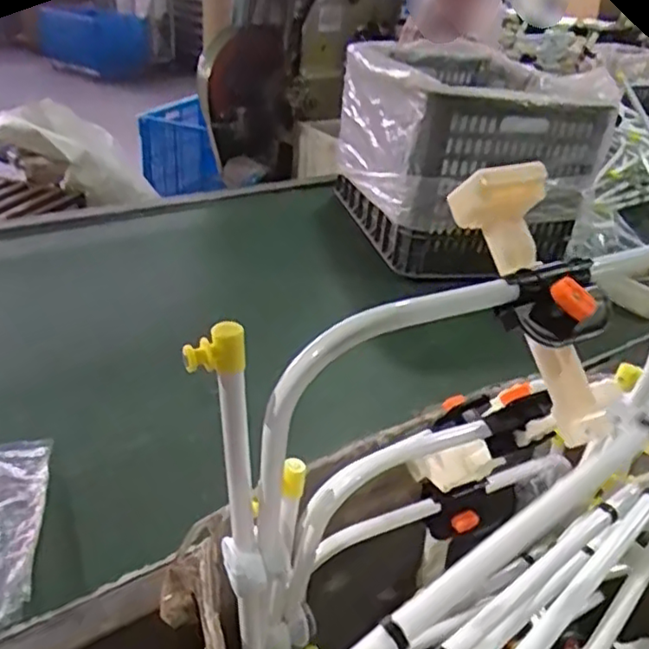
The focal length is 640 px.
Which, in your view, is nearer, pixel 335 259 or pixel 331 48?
pixel 335 259

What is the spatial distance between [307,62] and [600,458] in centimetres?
205.1

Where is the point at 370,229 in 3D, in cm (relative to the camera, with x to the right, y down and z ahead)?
(11.4, -23.4, 157.9)

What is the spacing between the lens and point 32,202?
2.25m

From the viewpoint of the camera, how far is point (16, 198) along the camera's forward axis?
2.22m

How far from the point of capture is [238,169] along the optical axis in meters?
2.47

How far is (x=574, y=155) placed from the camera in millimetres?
1333

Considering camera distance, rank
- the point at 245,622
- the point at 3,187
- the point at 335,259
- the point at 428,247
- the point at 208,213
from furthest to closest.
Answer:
the point at 3,187 > the point at 335,259 > the point at 208,213 > the point at 428,247 > the point at 245,622

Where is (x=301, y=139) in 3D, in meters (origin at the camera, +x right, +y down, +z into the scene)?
(-0.083, -0.667, 2.314)

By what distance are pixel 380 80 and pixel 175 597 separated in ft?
3.66

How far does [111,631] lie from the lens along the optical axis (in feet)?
2.13

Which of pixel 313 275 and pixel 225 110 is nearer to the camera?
pixel 313 275

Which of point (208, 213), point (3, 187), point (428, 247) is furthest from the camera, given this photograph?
point (3, 187)

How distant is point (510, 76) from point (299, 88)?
34.80 inches

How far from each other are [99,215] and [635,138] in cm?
159.2

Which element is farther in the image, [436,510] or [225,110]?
[225,110]

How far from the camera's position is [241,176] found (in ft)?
8.14

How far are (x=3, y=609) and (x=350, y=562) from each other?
418 millimetres

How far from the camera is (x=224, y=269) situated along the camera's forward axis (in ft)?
5.87

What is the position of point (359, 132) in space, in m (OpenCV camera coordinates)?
(0.090, -0.492, 1.643)

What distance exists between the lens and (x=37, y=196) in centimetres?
220.8

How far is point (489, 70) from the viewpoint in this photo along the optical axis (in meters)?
1.80

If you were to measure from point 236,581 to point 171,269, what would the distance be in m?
1.29
